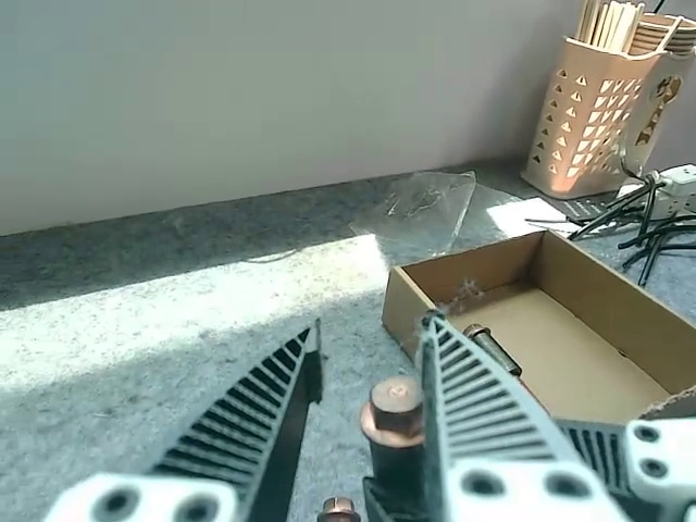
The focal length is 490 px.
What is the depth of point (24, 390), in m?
0.284
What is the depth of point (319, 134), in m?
0.494
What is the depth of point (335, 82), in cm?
47.1
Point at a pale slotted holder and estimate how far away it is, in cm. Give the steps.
Pixel: (603, 92)
Endpoints: (585, 195), (626, 54)
Size in pixels = sqrt((626 - 585)^2 + (195 - 54)^2) = 147 px
True size ≈ 15.5 cm
Depth = focal length * true size / size in pixels = 490 * 15.5 / 147 = 51.7 cm
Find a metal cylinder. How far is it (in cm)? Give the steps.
Pixel: (480, 334)
Endpoints: (469, 325), (521, 370)
Size in pixels = sqrt((521 - 469)^2 + (370 - 325)^2) = 69 px
True size ≈ 4.4 cm
Depth = focal length * true size / size in pixels = 490 * 4.4 / 69 = 31.2 cm
